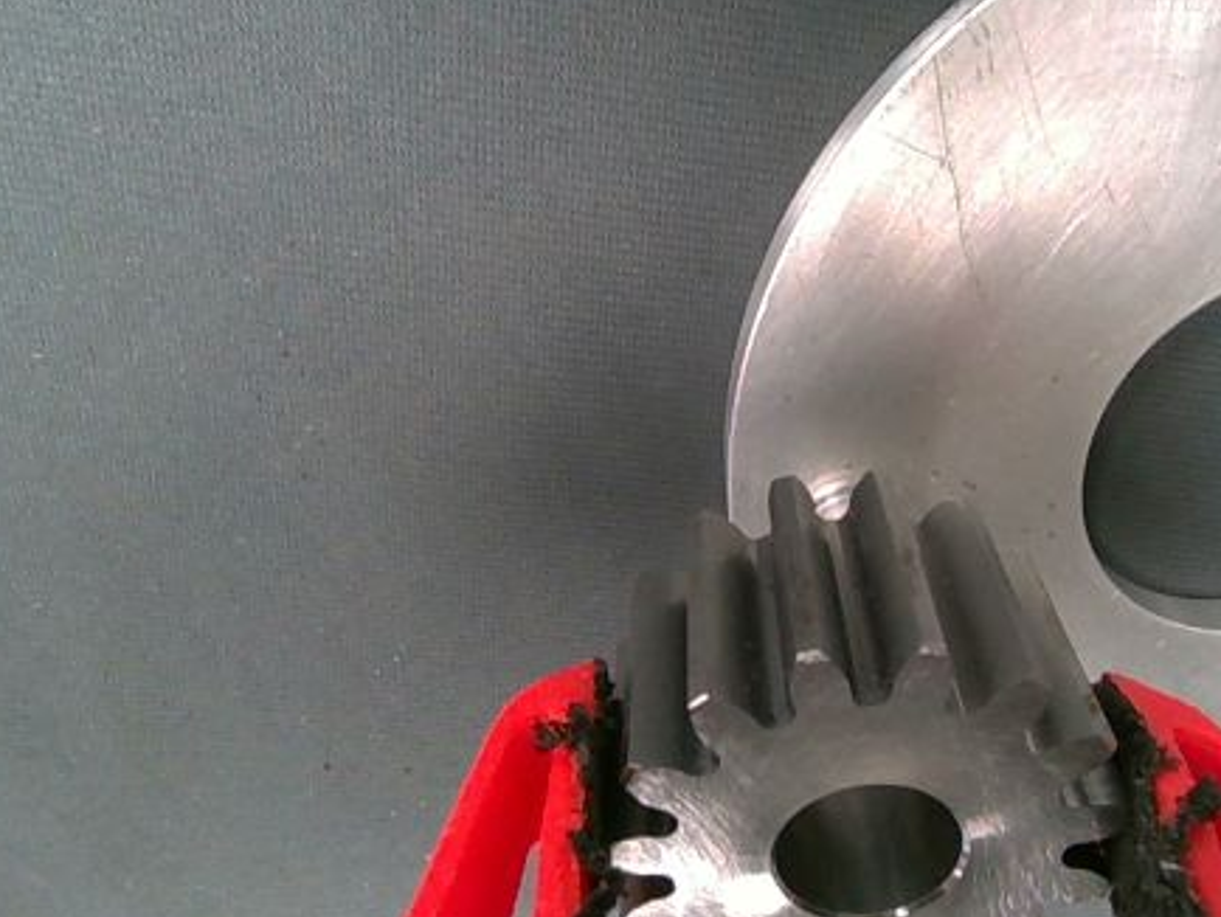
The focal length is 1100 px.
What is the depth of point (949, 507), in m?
0.10
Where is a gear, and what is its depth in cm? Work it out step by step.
Position in the image: (870, 752)
Edge pixels: (629, 739), (1110, 754)
Size in pixels = √((1110 - 629)² + (754 - 739)²) = 481 px
Real size ≈ 3.6 cm
Distance from the camera = focal length · real size / size in pixels = 1100 · 3.6 / 481 = 8.2 cm
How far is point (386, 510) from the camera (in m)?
0.14
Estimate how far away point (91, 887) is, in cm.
16.1
